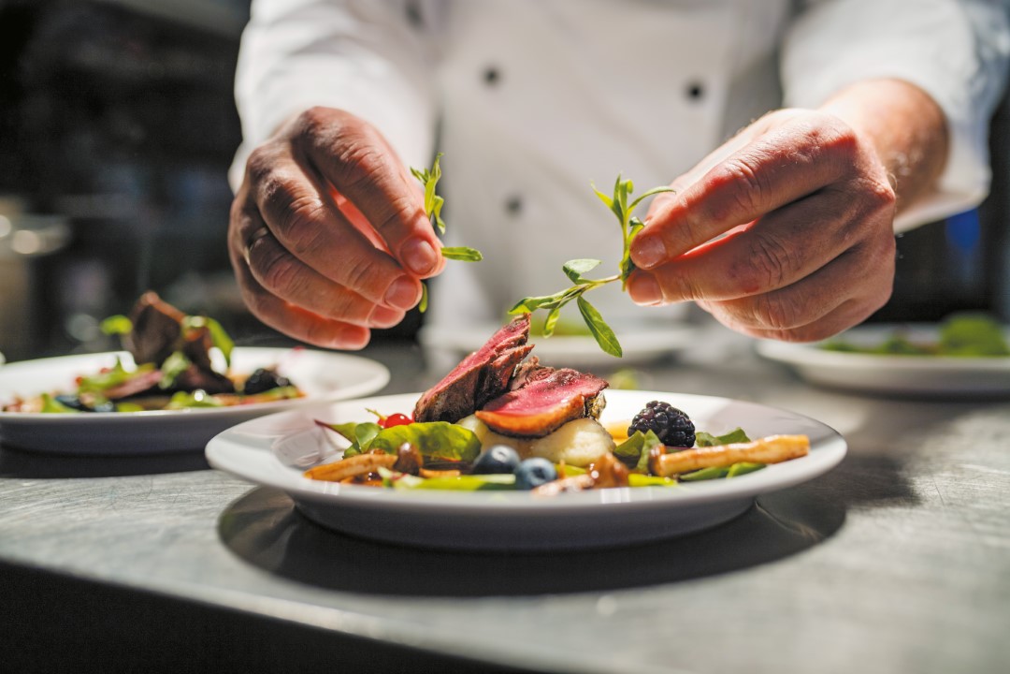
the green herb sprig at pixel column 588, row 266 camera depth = 607 mm.
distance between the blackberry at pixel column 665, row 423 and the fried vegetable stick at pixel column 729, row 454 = 55 mm.
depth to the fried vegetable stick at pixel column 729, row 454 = 576 mm.
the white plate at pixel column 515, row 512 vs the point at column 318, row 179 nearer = The white plate at pixel column 515, row 512.
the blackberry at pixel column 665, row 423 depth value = 625 mm.
